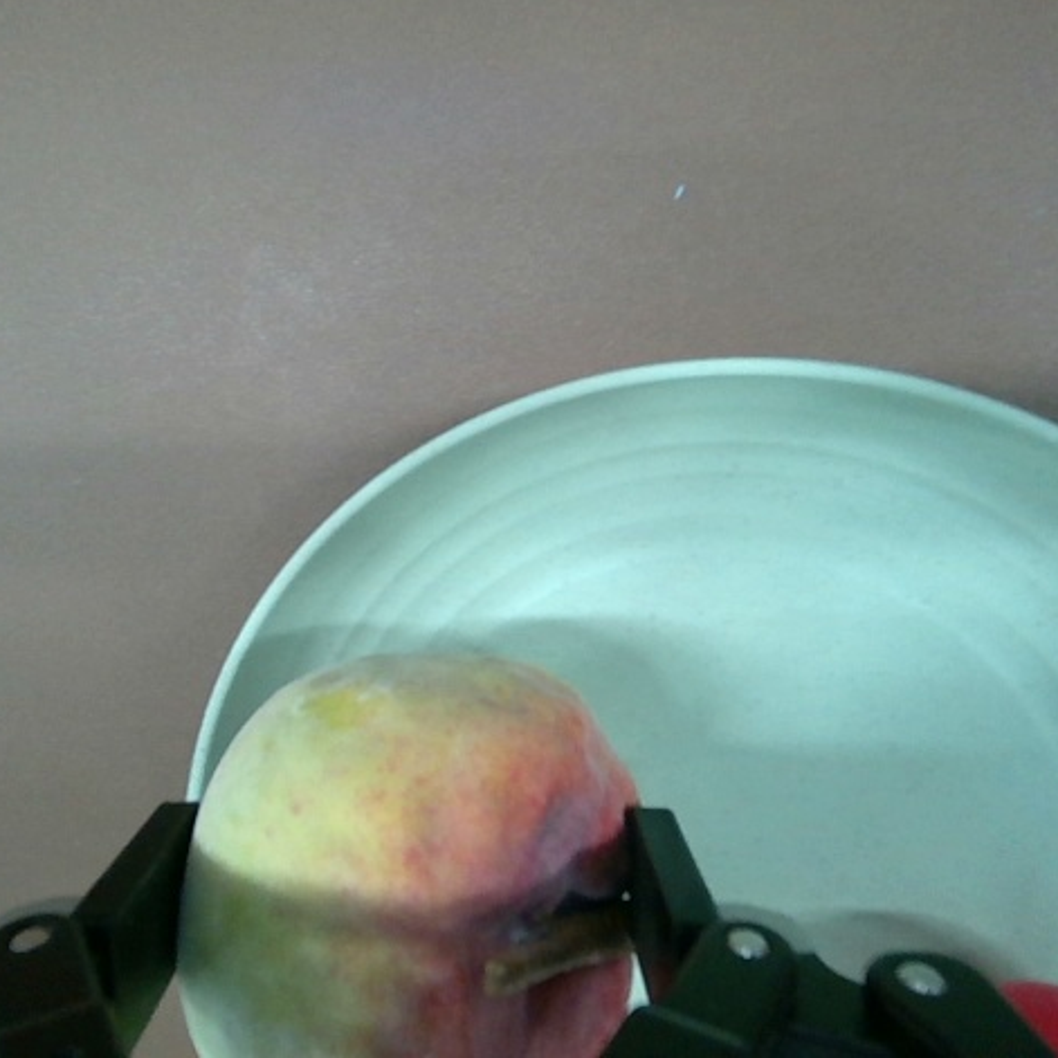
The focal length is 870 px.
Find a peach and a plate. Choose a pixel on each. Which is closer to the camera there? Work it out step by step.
Peach: at (407, 809), depth ~ 12.2 cm
Plate: at (870, 614), depth ~ 17.8 cm
Comparison: 12.2 < 17.8
Answer: peach
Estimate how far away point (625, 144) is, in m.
0.18
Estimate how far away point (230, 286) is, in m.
0.20
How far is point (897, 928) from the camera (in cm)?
18.8
